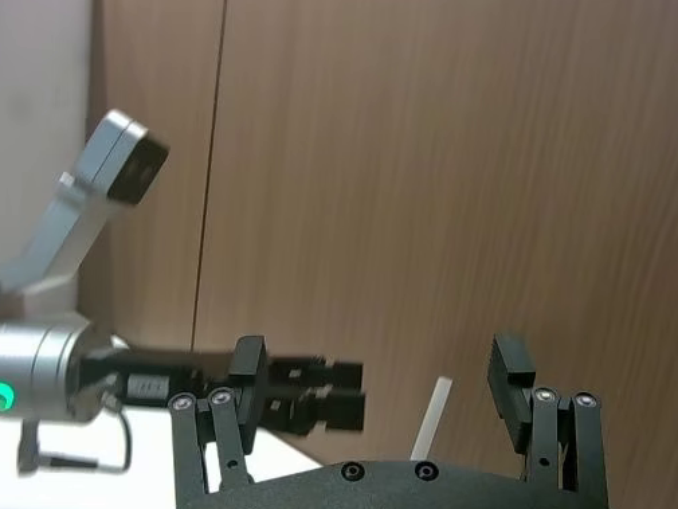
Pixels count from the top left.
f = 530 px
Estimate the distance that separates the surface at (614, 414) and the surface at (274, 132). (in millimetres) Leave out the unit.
475

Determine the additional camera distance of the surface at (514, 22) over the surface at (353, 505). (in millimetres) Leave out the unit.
335

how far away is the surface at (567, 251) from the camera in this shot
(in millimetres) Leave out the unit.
414

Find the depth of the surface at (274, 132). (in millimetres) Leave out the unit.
654

